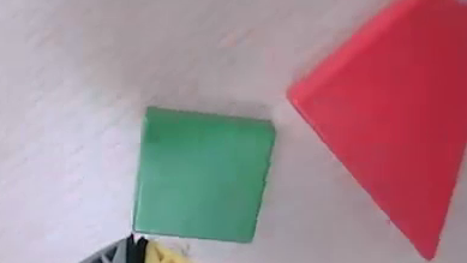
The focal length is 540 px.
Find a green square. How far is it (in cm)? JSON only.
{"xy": [202, 175], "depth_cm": 14.9}
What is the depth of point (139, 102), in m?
0.142
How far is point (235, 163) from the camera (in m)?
0.147
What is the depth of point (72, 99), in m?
0.141
